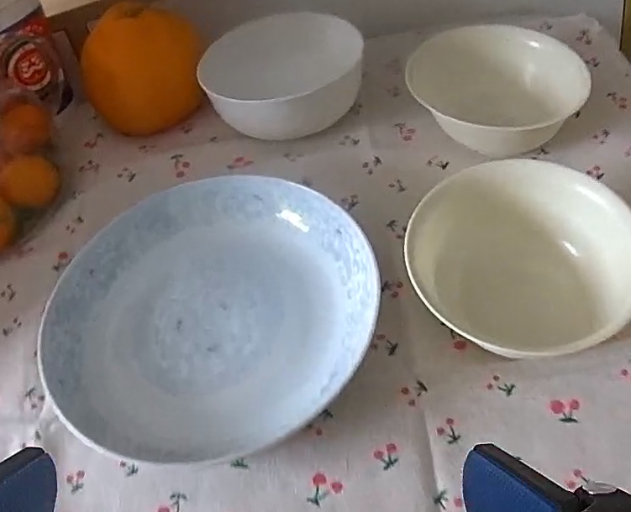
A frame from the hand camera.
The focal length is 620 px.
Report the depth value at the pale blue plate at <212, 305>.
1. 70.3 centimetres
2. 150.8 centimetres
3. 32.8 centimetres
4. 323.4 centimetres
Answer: 3. 32.8 centimetres
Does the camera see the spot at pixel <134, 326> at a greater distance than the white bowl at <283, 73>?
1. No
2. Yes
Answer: 1. No
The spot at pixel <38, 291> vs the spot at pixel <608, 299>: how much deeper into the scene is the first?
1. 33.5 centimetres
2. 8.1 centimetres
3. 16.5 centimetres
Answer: 2. 8.1 centimetres
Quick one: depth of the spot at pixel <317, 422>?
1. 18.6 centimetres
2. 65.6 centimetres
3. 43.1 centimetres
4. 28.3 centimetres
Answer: 4. 28.3 centimetres
